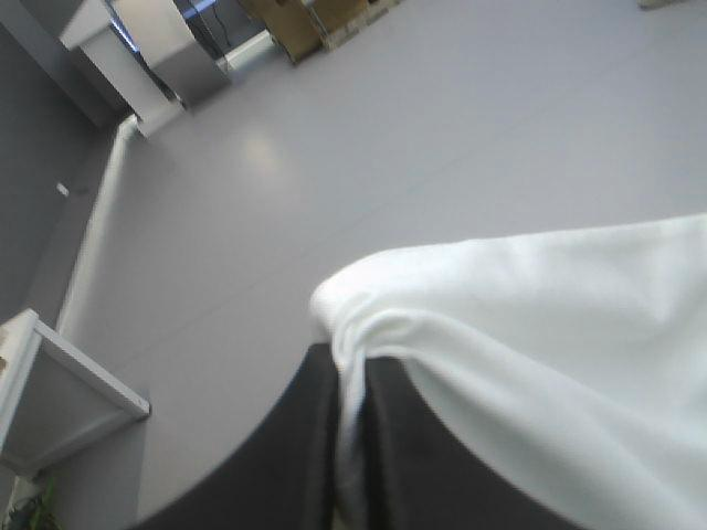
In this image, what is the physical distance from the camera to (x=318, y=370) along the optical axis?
0.10 meters

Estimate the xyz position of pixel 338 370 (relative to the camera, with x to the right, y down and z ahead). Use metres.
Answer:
(-0.002, 0.026, 0.107)

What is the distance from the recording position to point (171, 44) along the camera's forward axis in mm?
4196

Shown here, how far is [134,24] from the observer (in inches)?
163.09

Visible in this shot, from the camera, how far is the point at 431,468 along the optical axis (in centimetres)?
7.1

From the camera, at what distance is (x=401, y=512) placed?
6.1 centimetres

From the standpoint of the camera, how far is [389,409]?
0.287 ft

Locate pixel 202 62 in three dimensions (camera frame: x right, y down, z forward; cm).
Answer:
(-115.7, -139.1, 434.6)

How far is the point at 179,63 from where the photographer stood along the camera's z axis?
429.8 cm

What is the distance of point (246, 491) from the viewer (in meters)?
0.07

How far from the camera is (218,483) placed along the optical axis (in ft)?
0.22

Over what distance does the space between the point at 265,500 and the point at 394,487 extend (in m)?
0.02

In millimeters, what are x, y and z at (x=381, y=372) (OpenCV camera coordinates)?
(6, 25, 100)
